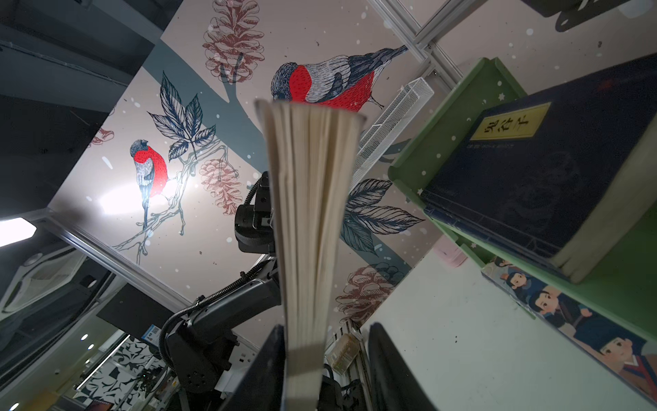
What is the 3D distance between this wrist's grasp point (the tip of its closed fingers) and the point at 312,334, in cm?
1.8

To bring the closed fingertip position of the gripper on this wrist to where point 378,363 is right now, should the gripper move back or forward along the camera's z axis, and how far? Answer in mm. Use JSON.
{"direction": "back", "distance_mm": 19}

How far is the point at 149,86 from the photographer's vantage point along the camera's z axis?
631mm

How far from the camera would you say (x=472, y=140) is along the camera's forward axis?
0.950 ft

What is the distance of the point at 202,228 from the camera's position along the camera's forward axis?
71.7 cm

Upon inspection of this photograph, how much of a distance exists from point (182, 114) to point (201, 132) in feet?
0.21

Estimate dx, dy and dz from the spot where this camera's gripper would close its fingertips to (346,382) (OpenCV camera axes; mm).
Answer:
(53, 412, 540)

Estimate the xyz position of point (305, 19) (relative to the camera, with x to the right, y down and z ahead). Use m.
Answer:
(-0.059, -0.462, 0.624)

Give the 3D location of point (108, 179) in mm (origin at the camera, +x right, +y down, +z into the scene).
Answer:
(-633, -60, 668)

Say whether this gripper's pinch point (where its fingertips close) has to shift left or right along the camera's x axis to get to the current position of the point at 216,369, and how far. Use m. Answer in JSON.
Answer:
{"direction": "left", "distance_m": 0.193}

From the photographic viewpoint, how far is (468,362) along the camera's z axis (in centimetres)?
43.1

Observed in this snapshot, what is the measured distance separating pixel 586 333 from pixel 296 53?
73.6 cm

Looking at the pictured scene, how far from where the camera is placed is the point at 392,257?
779 mm

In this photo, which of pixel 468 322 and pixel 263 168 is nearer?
pixel 468 322

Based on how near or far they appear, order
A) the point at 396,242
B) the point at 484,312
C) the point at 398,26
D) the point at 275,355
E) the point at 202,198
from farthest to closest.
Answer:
the point at 396,242 → the point at 202,198 → the point at 398,26 → the point at 484,312 → the point at 275,355

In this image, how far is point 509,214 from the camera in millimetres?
188

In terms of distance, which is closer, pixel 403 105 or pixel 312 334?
pixel 312 334

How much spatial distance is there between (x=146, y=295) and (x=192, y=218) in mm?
371

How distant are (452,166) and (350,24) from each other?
0.54 metres

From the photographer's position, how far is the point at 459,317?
500mm

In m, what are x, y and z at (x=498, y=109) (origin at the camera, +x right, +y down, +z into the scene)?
(0.200, -0.102, 0.271)

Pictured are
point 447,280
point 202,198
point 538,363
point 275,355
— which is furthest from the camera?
point 202,198

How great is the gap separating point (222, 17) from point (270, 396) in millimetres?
790

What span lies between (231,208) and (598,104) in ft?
2.42

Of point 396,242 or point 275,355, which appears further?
point 396,242

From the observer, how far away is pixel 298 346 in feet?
0.26

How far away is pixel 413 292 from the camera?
2.140ft
